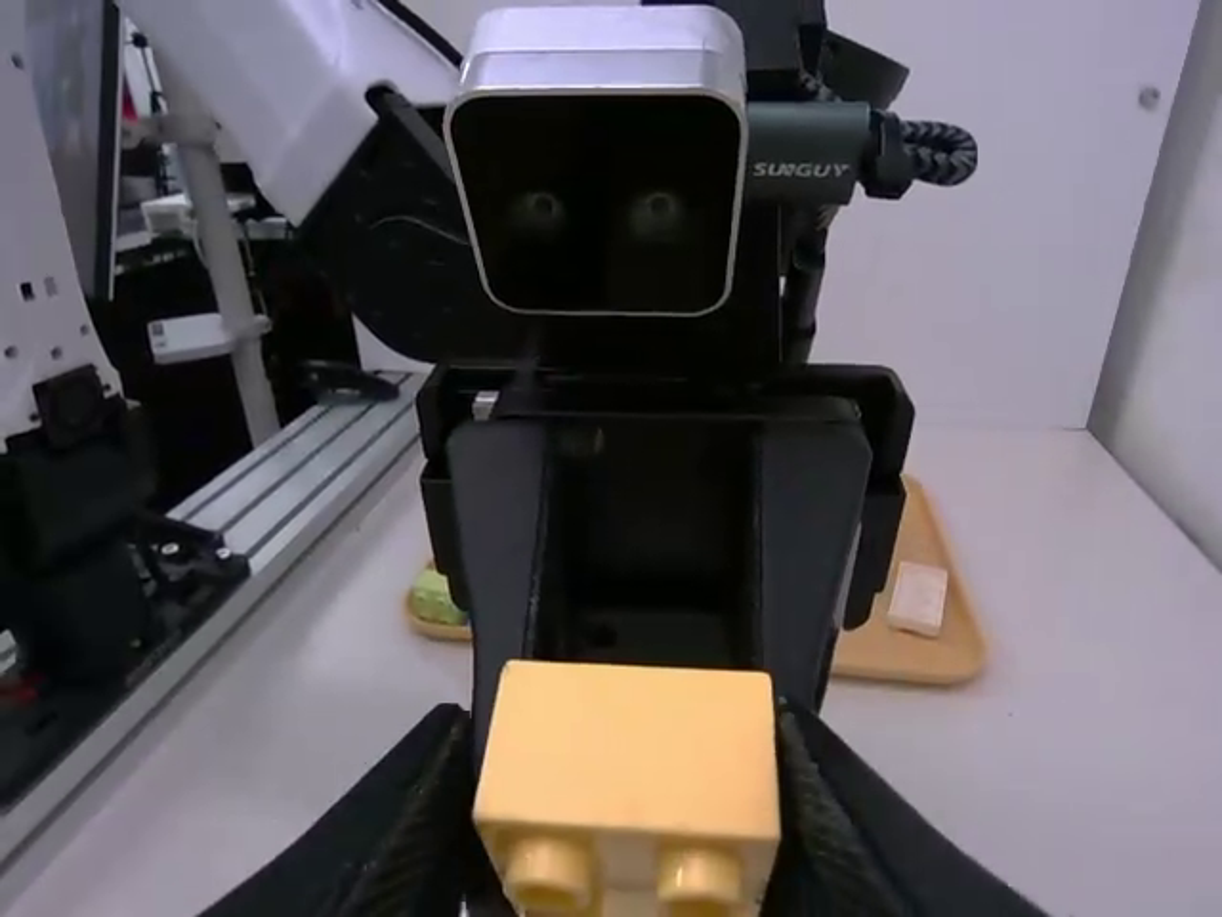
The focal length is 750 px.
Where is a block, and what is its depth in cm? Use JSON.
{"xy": [631, 801], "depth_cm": 7.6}
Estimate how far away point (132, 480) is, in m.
0.39
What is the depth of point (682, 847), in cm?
7.5
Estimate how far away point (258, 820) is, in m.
0.37
